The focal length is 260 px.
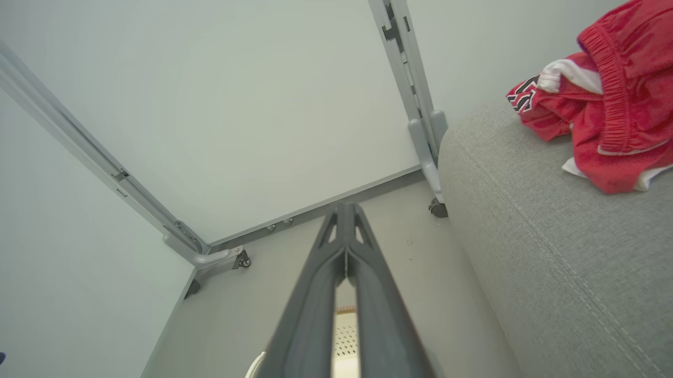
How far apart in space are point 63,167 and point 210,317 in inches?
24.73

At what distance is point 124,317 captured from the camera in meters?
0.70

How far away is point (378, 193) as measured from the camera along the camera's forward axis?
95.4cm

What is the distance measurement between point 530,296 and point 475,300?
329mm

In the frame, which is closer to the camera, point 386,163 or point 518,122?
point 518,122

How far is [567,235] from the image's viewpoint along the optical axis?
0.740 feet

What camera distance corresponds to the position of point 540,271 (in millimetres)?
238

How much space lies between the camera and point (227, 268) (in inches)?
40.91

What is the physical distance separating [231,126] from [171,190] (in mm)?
377

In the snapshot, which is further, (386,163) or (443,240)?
(386,163)

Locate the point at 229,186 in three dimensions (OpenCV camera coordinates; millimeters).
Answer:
(-383, -8, 929)

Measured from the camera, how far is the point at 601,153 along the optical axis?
21.9 centimetres

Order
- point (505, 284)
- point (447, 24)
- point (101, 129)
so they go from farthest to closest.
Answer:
point (101, 129), point (447, 24), point (505, 284)

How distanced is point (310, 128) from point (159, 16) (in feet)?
1.57

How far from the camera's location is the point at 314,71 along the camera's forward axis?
2.327 ft

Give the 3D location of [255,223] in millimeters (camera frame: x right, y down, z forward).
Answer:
(-318, 142, 1026)

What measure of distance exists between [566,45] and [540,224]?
0.70 meters

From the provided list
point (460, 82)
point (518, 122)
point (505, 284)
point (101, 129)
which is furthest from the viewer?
point (101, 129)

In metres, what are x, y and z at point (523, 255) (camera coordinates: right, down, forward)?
(0.192, 0.069, 0.259)

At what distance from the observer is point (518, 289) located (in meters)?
0.27

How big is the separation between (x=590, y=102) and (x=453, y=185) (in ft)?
0.69

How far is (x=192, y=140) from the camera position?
0.83 meters

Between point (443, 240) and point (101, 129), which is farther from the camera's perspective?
point (101, 129)
